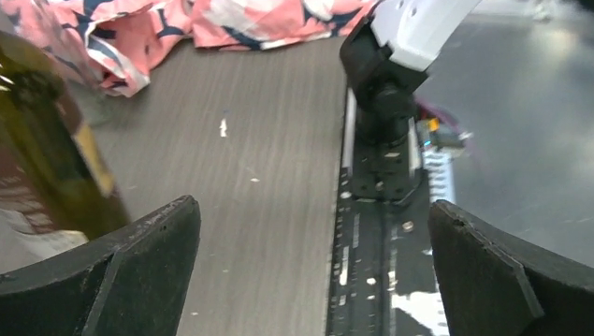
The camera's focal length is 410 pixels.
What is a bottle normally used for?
Holding liquids
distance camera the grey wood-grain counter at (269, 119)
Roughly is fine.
53 centimeters.
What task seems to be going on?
The open gripper seems to be moving over a tabletop, perhaps to pick something up, but the exact task isn't clear.
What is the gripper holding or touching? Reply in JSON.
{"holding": null, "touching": null}
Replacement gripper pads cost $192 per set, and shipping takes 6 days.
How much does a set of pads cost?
A set of replacement gripper pads costs $192.
